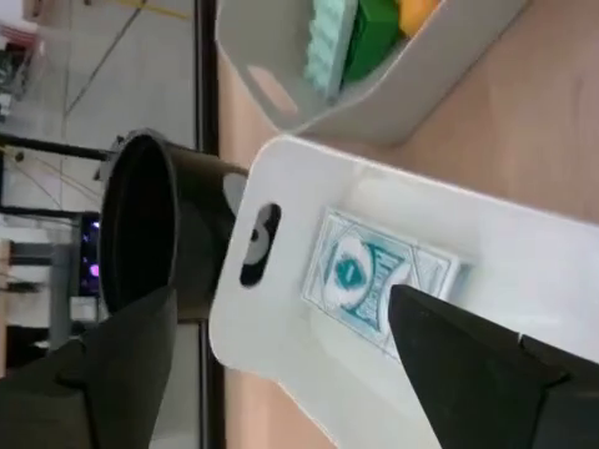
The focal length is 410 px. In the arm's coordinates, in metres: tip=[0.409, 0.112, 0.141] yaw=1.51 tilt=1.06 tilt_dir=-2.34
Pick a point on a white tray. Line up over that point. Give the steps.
White tray: pixel (538, 287)
Going straight down, the gripper lands at: (509, 312)
Gap right in the image ≈ 0.014 m
Gap up in the image ≈ 0.010 m
Image right, in the arm's axes = (cos(yaw), sin(yaw)) = (cos(1.51), sin(1.51)) = (0.061, 0.998)
Image up, in the arm's axes = (-sin(yaw), cos(yaw)) = (-0.998, 0.061)
Move = gap right * image right + gap up * image up = 0.014 * (0.061, 0.998) + 0.010 * (-0.998, 0.061) = (-0.009, 0.015) m
Goal = tip + move = (0.409, 0.112) + (-0.009, 0.015) = (0.400, 0.127) m
Distance to move = sqrt((-0.009)^2 + 0.015^2) = 0.017 m
Lined up before moving (within 0.02 m)? 0.017 < 0.02, so yes
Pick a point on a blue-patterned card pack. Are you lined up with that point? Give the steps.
Blue-patterned card pack: pixel (370, 277)
Going straight down, the gripper lands at: (509, 312)
Gap right in the image ≈ -0.069 m
Gap up in the image ≈ 0.024 m
Image right, in the arm's axes = (cos(yaw), sin(yaw)) = (cos(1.51), sin(1.51)) = (0.061, 0.998)
Image up, in the arm's axes = (-sin(yaw), cos(yaw)) = (-0.998, 0.061)
Move = gap right * image right + gap up * image up = -0.069 * (0.061, 0.998) + 0.024 * (-0.998, 0.061) = (-0.028, -0.067) m
Goal = tip + move = (0.409, 0.112) + (-0.028, -0.067) = (0.381, 0.045) m
Distance to move = sqrt((-0.028)^2 + (-0.067)^2) = 0.073 m
Lined up (within 0.02 m)? 0.073 >= 0.02, so no
